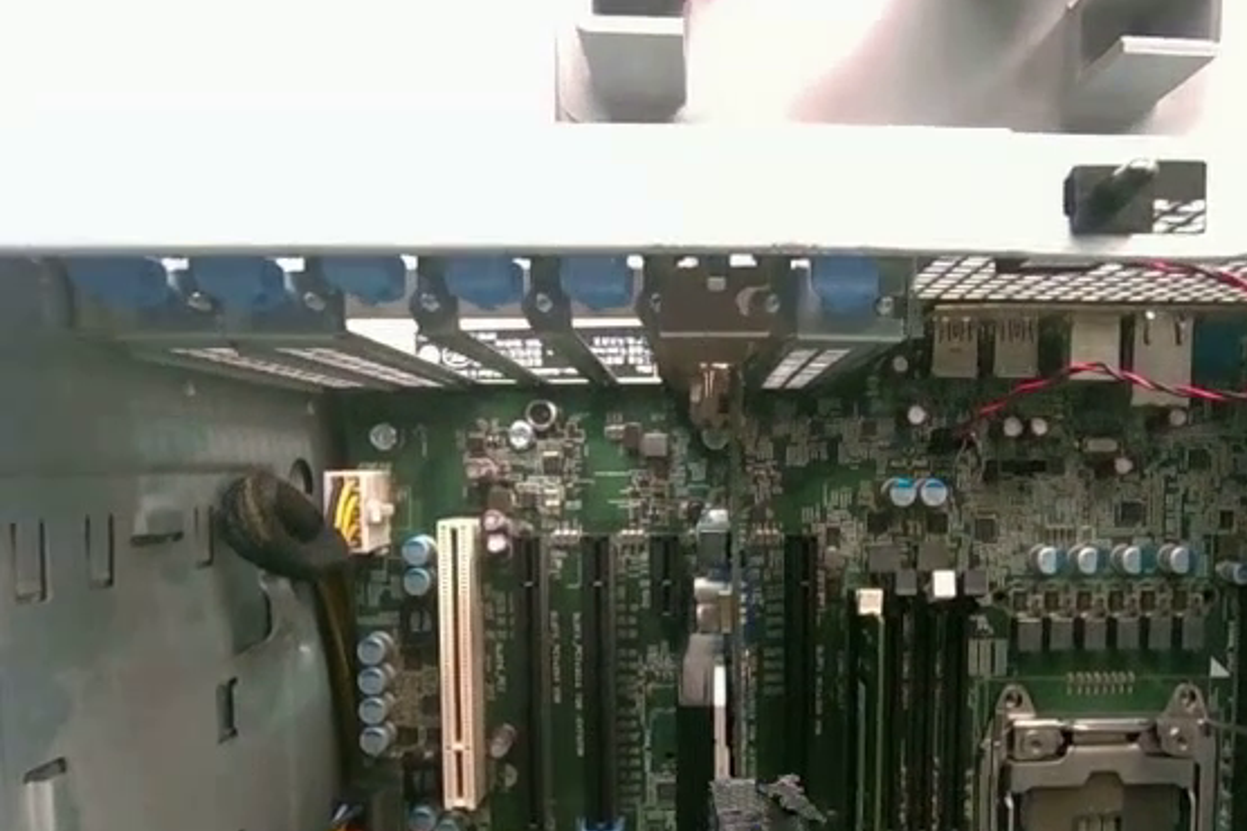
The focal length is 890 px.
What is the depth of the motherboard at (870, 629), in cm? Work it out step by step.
Real size: about 27.5 cm
Endpoints: (360, 623), (1240, 634)
Apparent size = sqrt((1240 - 360)^2 + (634 - 623)^2) = 880 px
Depth = focal length * real size / apparent size = 890 * 27.5 / 880 = 27.8 cm
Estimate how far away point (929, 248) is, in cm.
11.8
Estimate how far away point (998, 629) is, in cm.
27.5
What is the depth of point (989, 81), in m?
0.280
